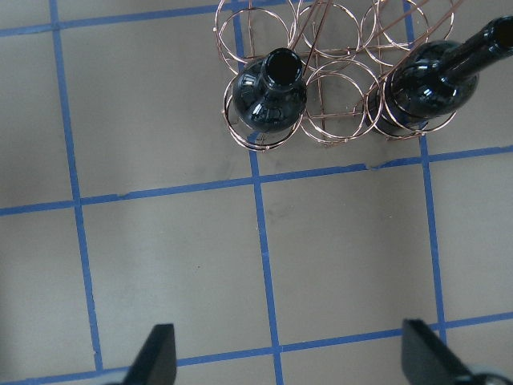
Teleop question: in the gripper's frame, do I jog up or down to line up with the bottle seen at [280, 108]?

Up

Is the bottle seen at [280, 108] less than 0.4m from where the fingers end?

Yep

